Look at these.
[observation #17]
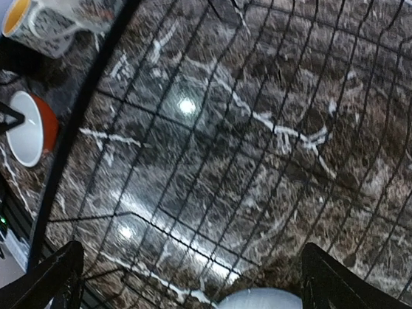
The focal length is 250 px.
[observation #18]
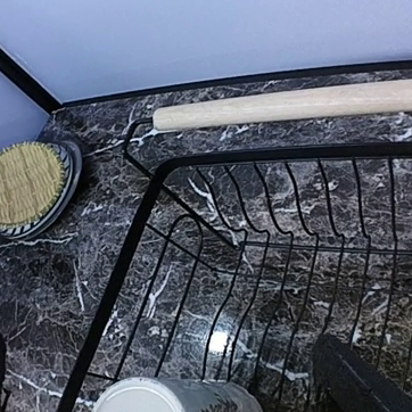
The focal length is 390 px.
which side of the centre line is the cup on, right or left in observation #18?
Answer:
Left
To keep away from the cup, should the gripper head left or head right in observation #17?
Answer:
Right
